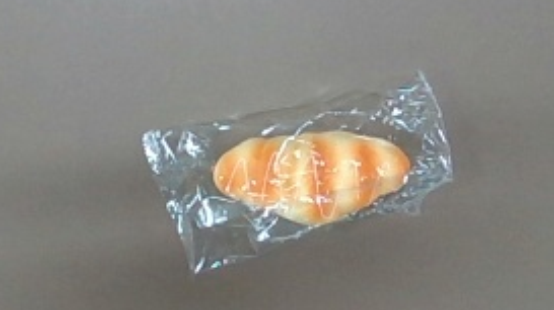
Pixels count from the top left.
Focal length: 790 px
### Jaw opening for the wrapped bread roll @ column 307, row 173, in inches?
2.5 inches

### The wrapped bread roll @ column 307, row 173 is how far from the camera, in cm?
53.6 centimeters

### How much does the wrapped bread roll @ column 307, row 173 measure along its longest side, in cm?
13.4 centimeters

